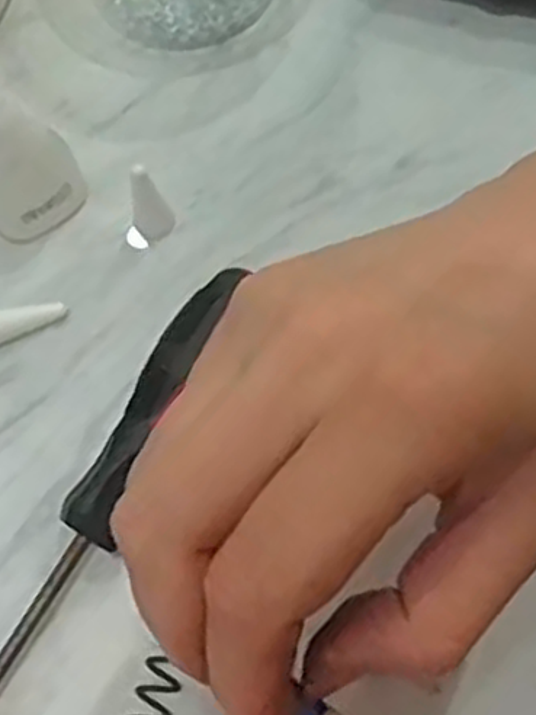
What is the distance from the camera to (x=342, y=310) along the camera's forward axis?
7.25 inches

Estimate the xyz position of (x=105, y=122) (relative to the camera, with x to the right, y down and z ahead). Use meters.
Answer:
(-0.062, -0.090, 0.356)

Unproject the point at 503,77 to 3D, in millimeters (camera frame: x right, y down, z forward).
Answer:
(90, -108, 355)

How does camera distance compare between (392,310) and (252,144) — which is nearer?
(392,310)

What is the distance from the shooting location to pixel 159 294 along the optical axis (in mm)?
333

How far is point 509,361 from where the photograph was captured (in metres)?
0.182

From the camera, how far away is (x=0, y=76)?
375 millimetres

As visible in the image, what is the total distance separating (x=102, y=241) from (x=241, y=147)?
64 millimetres

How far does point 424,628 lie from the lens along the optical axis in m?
0.192

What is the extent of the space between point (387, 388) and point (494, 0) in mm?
257

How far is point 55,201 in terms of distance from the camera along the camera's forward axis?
1.091 ft

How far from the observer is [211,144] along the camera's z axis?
353 millimetres

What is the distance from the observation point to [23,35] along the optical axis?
38.1 cm

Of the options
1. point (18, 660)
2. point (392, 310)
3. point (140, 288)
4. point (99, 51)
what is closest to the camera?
point (392, 310)

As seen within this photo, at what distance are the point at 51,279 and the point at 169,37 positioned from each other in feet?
0.361

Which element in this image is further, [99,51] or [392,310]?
[99,51]

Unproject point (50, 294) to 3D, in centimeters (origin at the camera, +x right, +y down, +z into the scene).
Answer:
(-7.7, -2.3, 33.6)

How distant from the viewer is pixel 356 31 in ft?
1.219

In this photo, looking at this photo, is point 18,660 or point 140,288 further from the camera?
point 140,288

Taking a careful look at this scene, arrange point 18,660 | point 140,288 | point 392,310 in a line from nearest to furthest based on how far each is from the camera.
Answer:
point 392,310, point 18,660, point 140,288

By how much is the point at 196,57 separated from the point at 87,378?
136 millimetres

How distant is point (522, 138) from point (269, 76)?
10.0 centimetres

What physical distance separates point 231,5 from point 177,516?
25.4 centimetres
